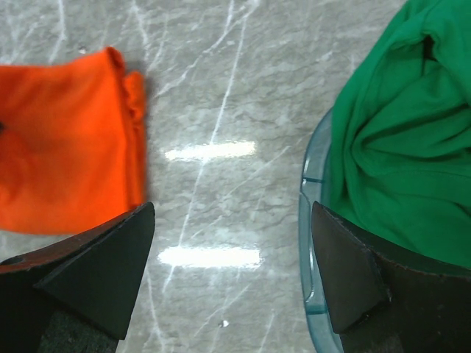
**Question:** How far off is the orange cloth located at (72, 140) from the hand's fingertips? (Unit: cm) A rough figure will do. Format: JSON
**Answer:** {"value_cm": 30}

